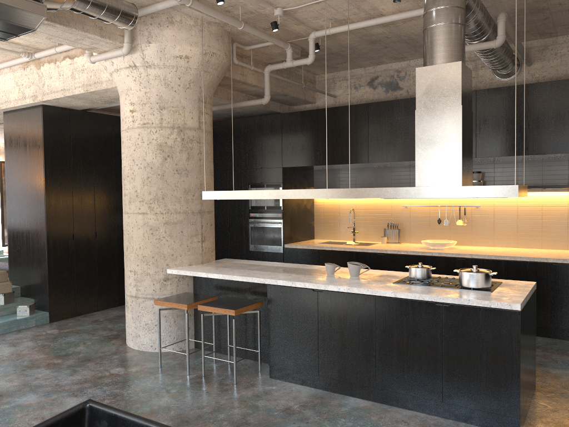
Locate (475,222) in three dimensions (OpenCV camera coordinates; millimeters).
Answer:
(2791, 134, 7204)

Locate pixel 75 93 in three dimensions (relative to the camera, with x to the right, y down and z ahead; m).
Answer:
(-2.59, -1.49, 6.11)

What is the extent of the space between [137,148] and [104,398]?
263 cm

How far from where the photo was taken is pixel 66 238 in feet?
23.2

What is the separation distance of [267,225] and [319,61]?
2.70m

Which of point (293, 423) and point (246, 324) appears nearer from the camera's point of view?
point (293, 423)

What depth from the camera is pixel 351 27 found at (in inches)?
225

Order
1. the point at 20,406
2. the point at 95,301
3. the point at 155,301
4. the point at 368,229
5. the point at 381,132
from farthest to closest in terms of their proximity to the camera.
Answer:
the point at 368,229 > the point at 95,301 > the point at 381,132 > the point at 155,301 > the point at 20,406

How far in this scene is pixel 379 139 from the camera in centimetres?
688

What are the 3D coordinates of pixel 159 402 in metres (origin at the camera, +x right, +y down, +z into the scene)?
(-1.05, 1.60, 4.16)

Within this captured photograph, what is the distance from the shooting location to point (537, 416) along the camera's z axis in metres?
3.81

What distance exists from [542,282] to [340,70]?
14.8 feet

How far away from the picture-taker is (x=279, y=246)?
25.8 ft

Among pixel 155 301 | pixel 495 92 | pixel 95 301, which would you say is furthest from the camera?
pixel 95 301

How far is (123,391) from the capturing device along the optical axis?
14.5ft

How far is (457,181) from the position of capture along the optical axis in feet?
13.0

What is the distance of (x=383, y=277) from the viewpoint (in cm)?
467

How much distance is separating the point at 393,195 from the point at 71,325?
16.1 feet

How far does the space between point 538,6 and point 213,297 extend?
15.7ft

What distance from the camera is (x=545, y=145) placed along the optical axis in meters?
5.78

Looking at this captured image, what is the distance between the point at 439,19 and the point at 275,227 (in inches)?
177

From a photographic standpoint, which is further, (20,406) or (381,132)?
(381,132)

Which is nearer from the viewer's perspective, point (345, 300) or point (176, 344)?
point (345, 300)
